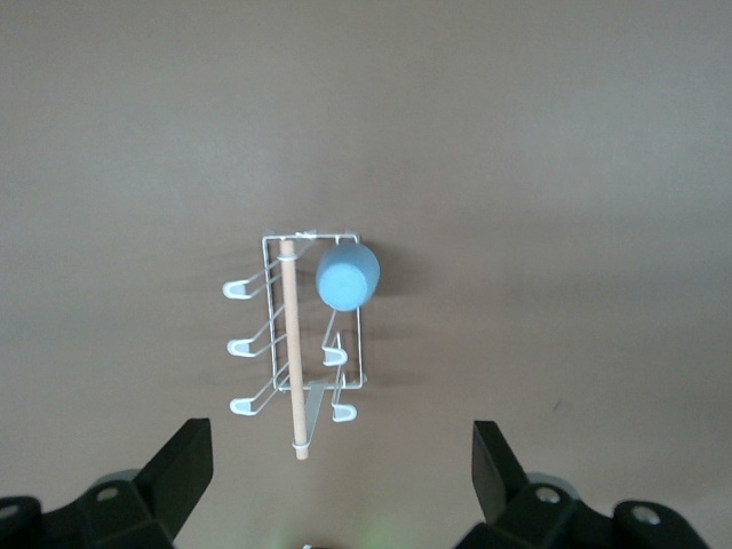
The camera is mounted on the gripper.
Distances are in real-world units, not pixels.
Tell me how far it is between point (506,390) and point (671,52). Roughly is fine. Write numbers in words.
fifty-one centimetres
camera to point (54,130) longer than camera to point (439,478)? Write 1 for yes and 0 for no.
0
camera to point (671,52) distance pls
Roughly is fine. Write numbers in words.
fifty-seven centimetres
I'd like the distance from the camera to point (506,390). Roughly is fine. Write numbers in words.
sixty-seven centimetres
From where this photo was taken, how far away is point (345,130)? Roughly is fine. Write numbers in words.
sixty centimetres
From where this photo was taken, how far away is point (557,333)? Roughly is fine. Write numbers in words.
sixty-five centimetres
